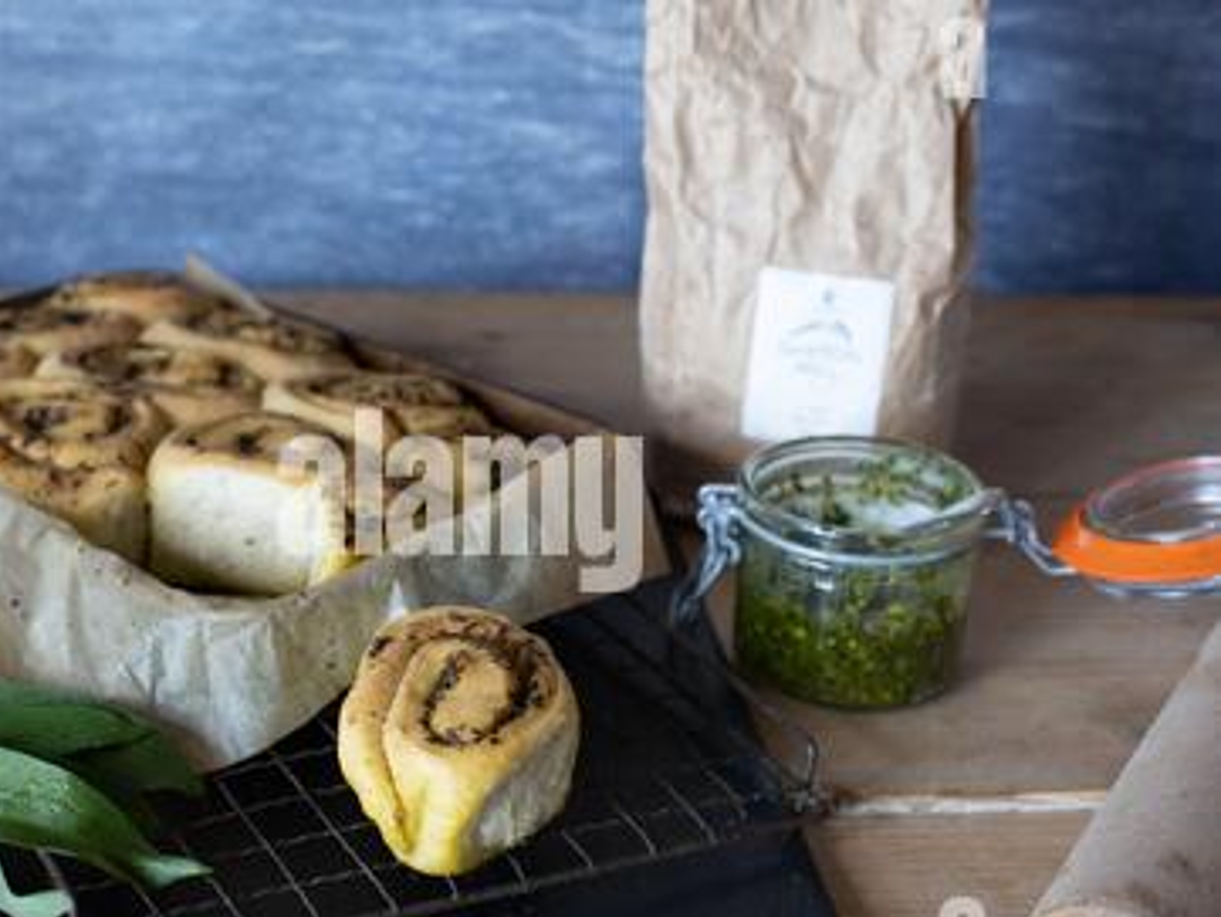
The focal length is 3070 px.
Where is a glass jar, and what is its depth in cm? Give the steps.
Location: (854, 570)
Endpoints: (840, 705), (870, 441)
Apparent span = √((870 - 840)² + (705 - 441)²) = 266 px
Real span ≈ 8.9 cm
Distance = focal length · real span / apparent span = 3070 · 8.9 / 266 = 102.7 cm
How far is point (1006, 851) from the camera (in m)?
0.964
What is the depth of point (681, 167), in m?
1.119
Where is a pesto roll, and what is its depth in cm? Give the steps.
Location: (458, 735)
Endpoints: (448, 874), (465, 610)
Apparent span = √((465 - 448)² + (874 - 610)²) = 265 px
Real span ≈ 8.0 cm
Distance = focal length · real span / apparent span = 3070 · 8.0 / 265 = 92.7 cm
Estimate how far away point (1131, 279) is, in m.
1.444
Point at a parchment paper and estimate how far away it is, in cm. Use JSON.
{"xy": [218, 634], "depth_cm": 95.9}
